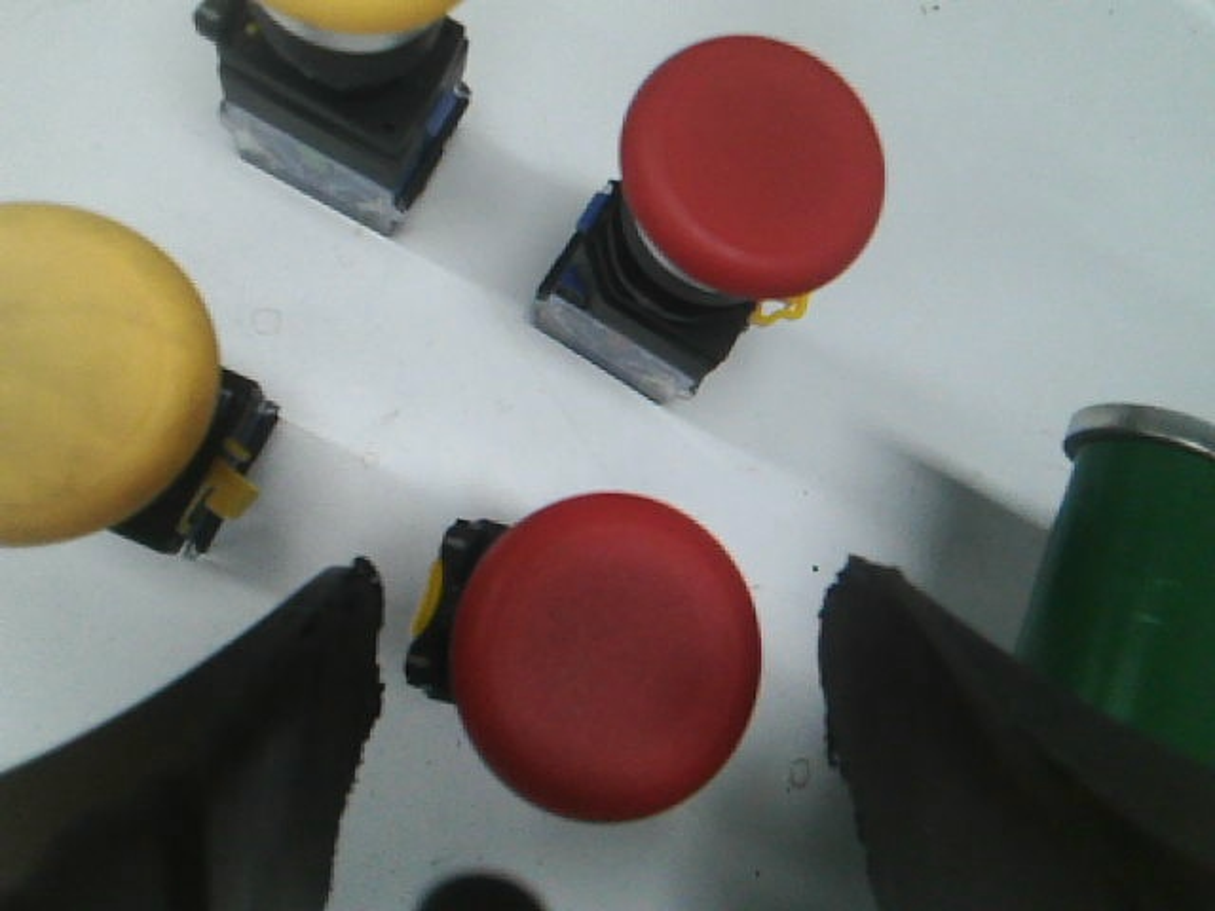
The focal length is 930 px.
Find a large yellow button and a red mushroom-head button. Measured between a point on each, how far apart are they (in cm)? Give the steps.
Large yellow button: pixel (88, 371), depth ≈ 10.2 cm
Red mushroom-head button: pixel (604, 651), depth ≈ 11.1 cm
Offset across the image ≈ 6.5 cm
Depth offset = 11.1 − 10.2 = 0.9 cm
Total distance = √(offset across the image² + depth offset²) = √(6.5² + 0.9²) = 6.6 cm
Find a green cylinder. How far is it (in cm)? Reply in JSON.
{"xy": [1130, 551], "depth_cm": 14.2}
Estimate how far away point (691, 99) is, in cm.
12.8
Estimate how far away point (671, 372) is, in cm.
17.8
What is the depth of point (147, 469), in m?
0.103
